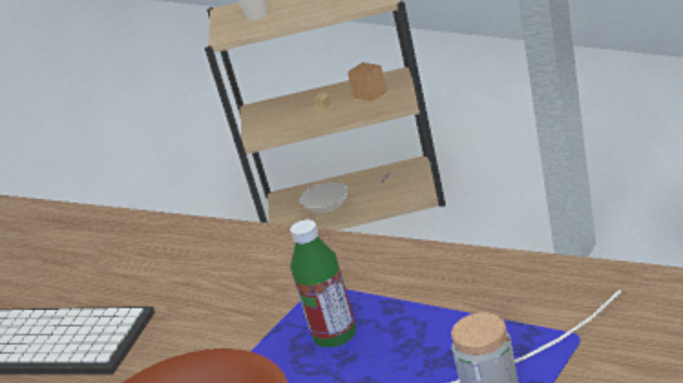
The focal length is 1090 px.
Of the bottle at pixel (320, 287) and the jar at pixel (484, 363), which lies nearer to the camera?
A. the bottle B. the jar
B
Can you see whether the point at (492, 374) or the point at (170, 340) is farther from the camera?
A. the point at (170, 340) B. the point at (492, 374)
A
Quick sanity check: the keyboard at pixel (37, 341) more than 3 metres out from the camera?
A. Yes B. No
B
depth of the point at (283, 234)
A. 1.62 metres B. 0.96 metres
A
